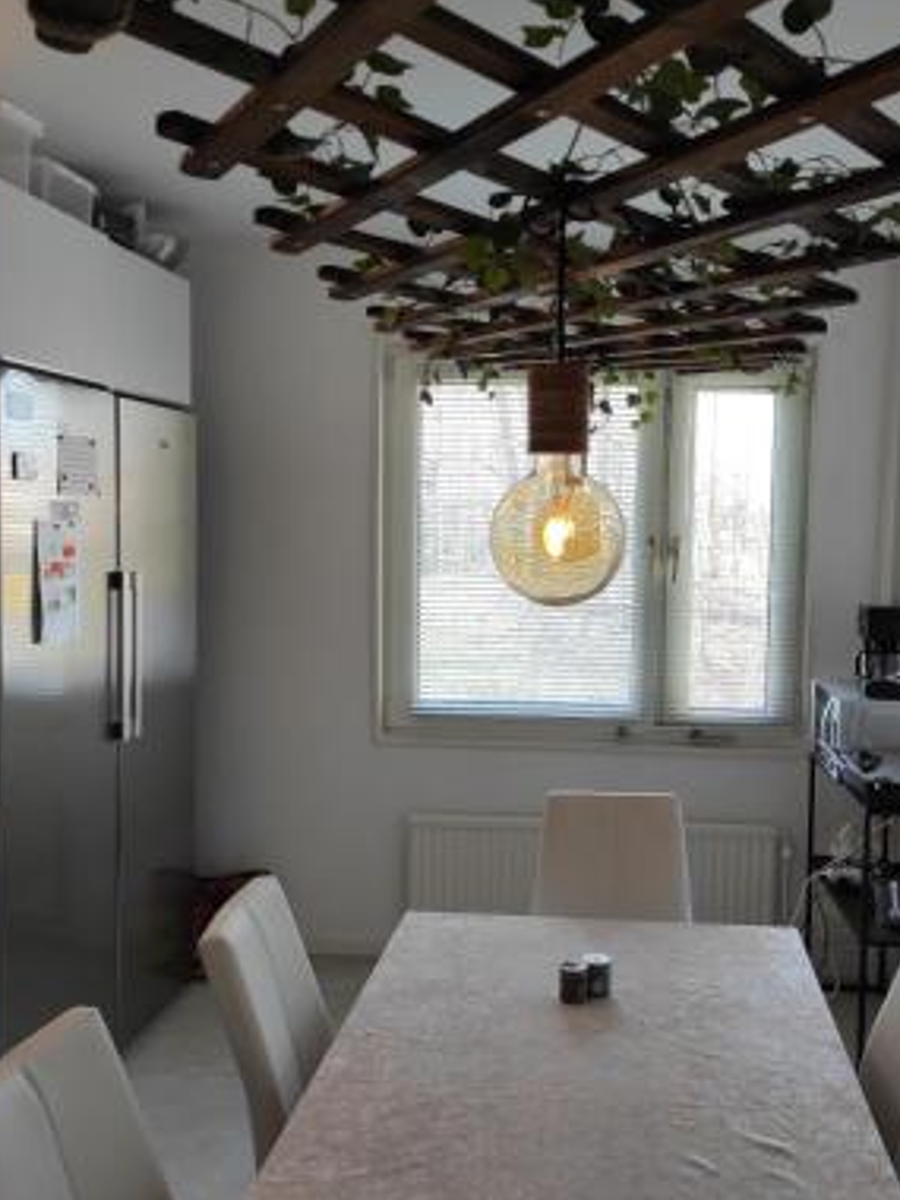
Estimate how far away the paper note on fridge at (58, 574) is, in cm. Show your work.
Edge pixels: (54, 519), (54, 643)
Real size ≈ 32.3 cm
Apparent size = 643 − 519 = 124 px
Focal length ≈ 1090 px
Distance = focal length × real size ÷ apparent size = 1090 × 32.3 ÷ 124 = 283.9 cm
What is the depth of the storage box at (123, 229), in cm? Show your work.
Edge pixels: (95, 226), (145, 226)
Real size ≈ 15.9 cm
Apparent size = 145 − 95 = 50 px
Distance = focal length × real size ÷ apparent size = 1090 × 15.9 ÷ 50 = 346.6 cm
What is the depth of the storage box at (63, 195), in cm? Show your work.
Edge pixels: (30, 171), (96, 205)
Real size ≈ 20.4 cm
Apparent size = √((96 − 30)² + (205 − 171)²) = 74 px
Distance = focal length × real size ÷ apparent size = 1090 × 20.4 ÷ 74 = 300.5 cm
